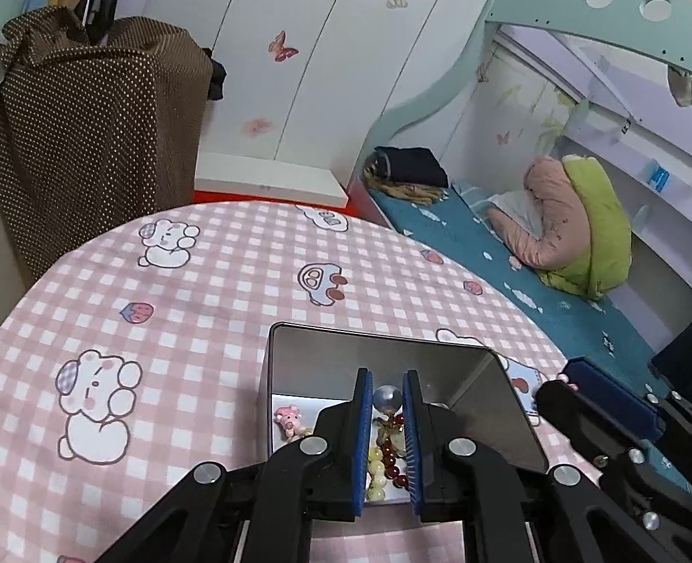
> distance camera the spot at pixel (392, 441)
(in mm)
199 mm
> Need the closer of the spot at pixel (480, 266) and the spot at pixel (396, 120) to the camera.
the spot at pixel (480, 266)
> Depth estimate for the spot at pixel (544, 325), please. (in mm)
980 mm
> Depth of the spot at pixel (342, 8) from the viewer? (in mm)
1055 mm
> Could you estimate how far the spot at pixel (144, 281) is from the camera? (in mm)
250 mm
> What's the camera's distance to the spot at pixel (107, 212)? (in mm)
585 mm
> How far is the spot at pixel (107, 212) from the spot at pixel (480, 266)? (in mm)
1133 mm
